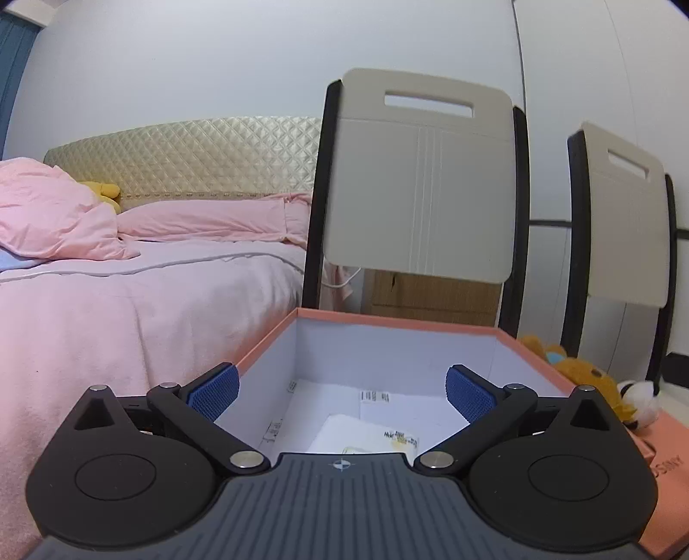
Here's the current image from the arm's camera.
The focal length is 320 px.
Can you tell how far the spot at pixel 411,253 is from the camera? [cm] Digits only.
46.0
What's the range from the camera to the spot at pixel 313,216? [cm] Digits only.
46.4
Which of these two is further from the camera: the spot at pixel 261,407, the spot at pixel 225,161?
spot at pixel 225,161
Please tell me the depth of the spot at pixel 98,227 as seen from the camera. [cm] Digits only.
50.1
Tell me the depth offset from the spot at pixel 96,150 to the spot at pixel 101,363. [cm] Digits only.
-101.1
